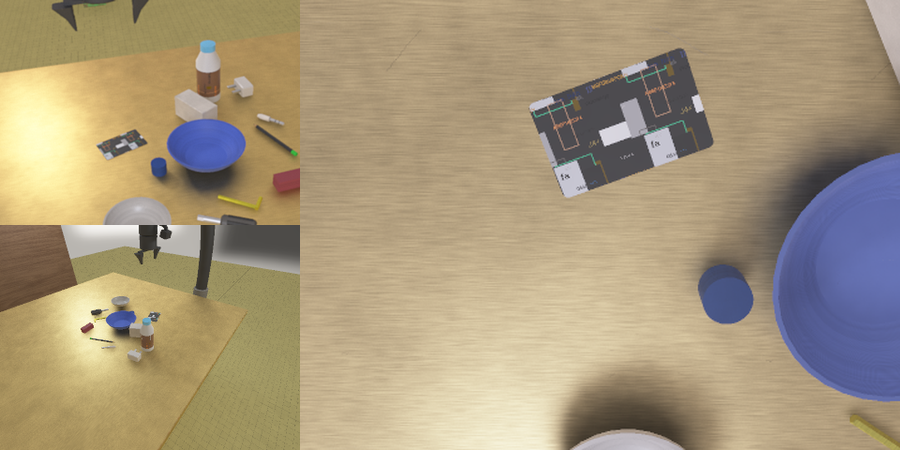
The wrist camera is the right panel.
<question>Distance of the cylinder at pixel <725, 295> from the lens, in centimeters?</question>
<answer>It's roughly 34.3 cm from the lens.</answer>
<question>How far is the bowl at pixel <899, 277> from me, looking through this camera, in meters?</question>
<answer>I'd estimate 0.356 m.</answer>
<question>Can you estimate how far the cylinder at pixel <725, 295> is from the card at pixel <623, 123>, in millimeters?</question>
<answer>~107 mm</answer>
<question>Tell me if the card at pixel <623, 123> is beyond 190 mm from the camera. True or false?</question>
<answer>true</answer>
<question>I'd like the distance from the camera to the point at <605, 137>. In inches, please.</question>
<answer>About 13.4 in from the camera.</answer>
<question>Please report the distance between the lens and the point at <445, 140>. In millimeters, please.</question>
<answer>Roughly 343 mm from the viewpoint.</answer>
